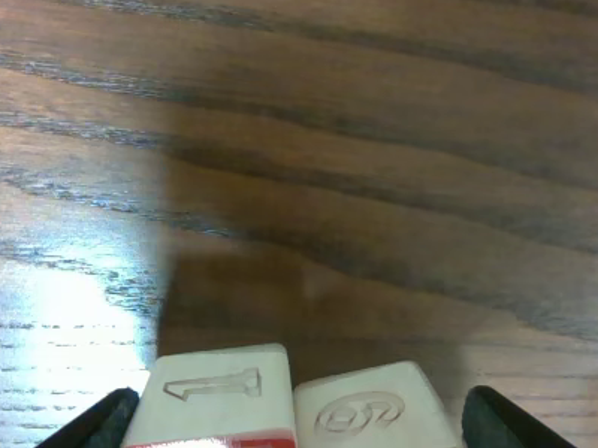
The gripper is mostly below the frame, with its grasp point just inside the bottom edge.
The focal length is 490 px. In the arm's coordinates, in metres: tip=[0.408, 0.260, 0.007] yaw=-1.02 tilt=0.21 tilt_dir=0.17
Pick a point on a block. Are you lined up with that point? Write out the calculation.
Block: at (208, 445)
Where the gripper would land: (295, 426)
Error right in the image ≈ -0.015 m
Error up in the image ≈ 0.008 m, ignoring height (the point only appears below the landing spot because of the viewpoint)
Image right, in the arm's axes = (cos(yaw), sin(yaw)) = (cos(-1.02), sin(-1.02)) = (0.523, -0.852)
Image up, in the arm's axes = (-sin(yaw), cos(yaw)) = (0.852, 0.523)
Move = error right × image right + error up × image up = -0.015 × (0.523, -0.852) + 0.008 × (0.852, 0.523) = (-0.001, 0.017) m
New position = tip + move = (0.408, 0.260) + (-0.001, 0.017) = (0.407, 0.277) m
Length of the move = √((-0.001)² + 0.017²) = 0.017 m
Lined up (within 0.02 m)? 0.017 < 0.02, so yes
